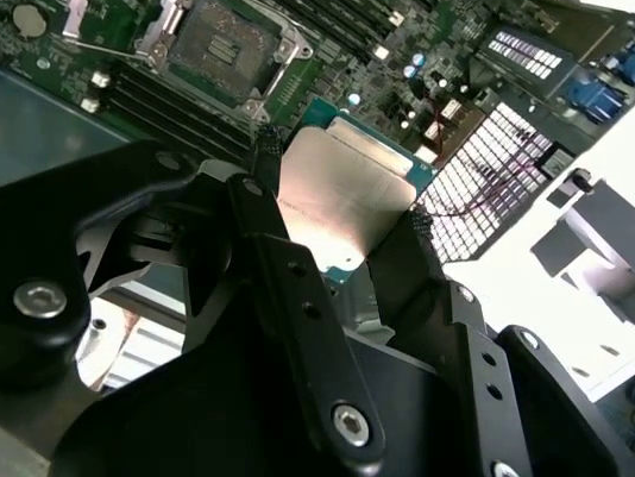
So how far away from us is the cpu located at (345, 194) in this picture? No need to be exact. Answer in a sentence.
The cpu located at (345, 194) appears at a camera distance of 14 cm.

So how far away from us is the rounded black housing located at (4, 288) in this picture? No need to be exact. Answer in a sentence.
The rounded black housing located at (4, 288) appears at a camera distance of 6 cm.

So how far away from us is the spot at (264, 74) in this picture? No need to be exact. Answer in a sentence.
The spot at (264, 74) appears at a camera distance of 32 cm.

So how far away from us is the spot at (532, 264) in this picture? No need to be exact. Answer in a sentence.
The spot at (532, 264) appears at a camera distance of 44 cm.

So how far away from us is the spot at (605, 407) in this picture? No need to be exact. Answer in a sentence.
The spot at (605, 407) appears at a camera distance of 191 cm.

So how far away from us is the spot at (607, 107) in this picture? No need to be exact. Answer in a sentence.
The spot at (607, 107) appears at a camera distance of 21 cm.

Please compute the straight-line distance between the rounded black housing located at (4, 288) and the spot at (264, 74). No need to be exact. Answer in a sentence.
From the rounded black housing located at (4, 288) to the spot at (264, 74) it is 28 cm.

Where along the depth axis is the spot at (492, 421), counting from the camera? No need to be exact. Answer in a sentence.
The spot at (492, 421) is at a depth of 8 cm.

